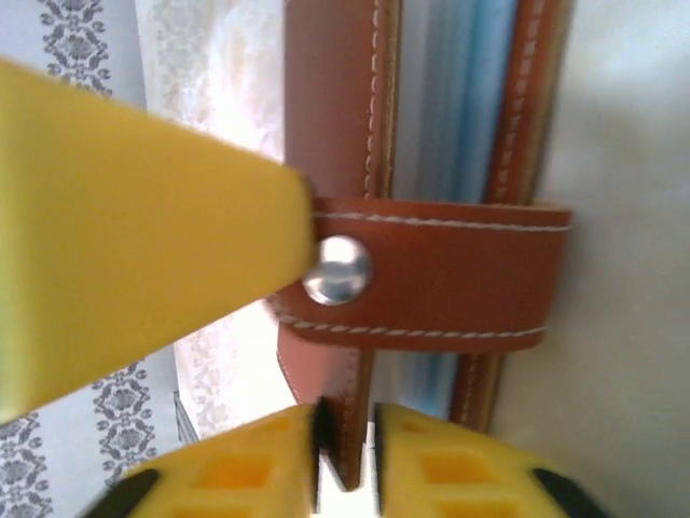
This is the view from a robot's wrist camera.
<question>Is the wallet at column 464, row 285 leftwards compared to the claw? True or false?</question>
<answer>false</answer>
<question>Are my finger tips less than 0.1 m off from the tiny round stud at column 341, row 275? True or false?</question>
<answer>true</answer>
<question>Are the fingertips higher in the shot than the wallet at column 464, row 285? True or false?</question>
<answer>false</answer>
